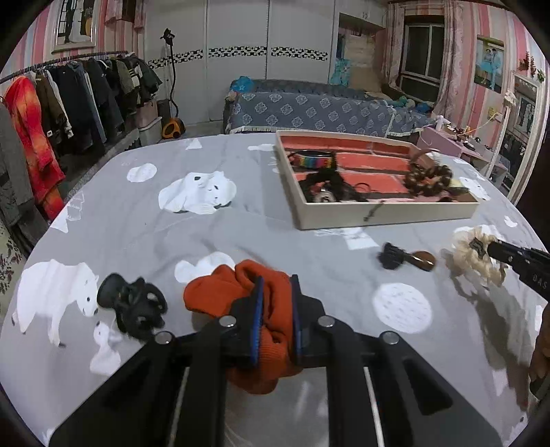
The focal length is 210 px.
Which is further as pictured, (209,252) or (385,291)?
(209,252)

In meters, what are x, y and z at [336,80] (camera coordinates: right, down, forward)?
(0.989, -2.366, 2.762)

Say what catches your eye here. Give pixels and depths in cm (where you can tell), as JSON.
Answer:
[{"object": "rainbow bracelet", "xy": [315, 161]}, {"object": "clothes rack", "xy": [69, 103]}, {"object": "orange scrunchie", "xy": [220, 292], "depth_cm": 10.5}, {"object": "bed", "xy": [309, 107], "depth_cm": 130.4}]

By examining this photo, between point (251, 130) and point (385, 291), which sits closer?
point (385, 291)

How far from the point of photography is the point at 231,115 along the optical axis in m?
1.286

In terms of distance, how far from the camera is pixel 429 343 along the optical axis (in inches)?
4.80

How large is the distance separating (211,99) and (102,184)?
321.0 centimetres

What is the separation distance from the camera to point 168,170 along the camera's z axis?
12.18 inches

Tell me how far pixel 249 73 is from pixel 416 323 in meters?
3.482

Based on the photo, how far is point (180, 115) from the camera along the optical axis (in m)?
2.806

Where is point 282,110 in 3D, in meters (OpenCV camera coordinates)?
(0.048, -0.784, 1.297)

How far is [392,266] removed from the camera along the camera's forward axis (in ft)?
0.603

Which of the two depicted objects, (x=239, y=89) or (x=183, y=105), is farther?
(x=183, y=105)

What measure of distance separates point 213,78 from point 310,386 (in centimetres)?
352.4

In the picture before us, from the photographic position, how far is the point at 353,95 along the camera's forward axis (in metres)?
2.467

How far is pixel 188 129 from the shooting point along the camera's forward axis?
2812 millimetres

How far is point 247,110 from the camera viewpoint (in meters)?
1.253

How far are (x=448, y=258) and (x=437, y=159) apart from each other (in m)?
0.211
